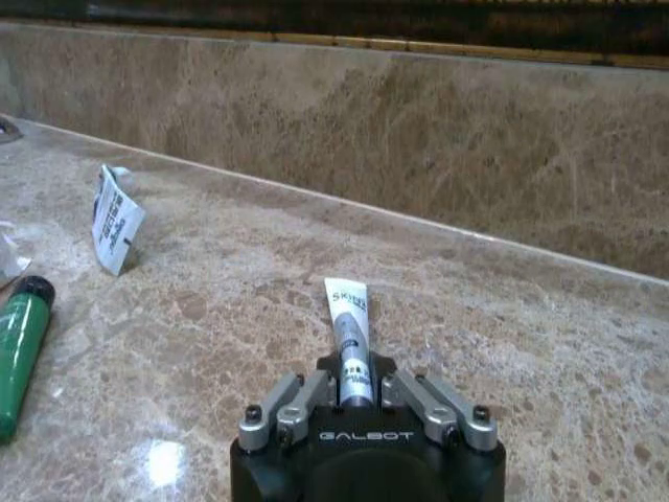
The spot at pixel (148, 198) is farther from the camera than the sachet at (116, 219) by 10.7 cm.
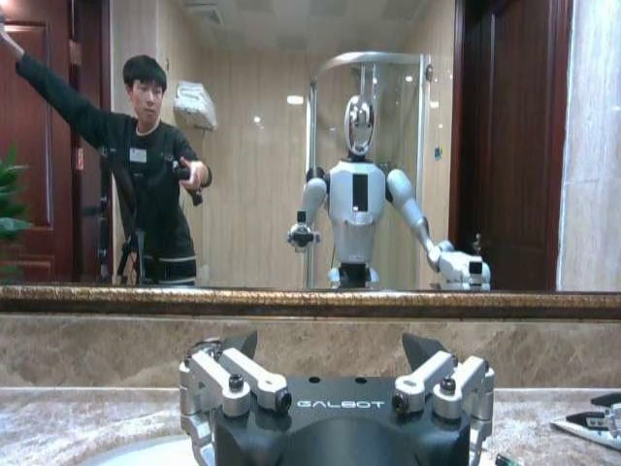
The spot at pixel (42, 252) is farther from the camera than the spot at pixel (571, 357) by 113.0 cm.
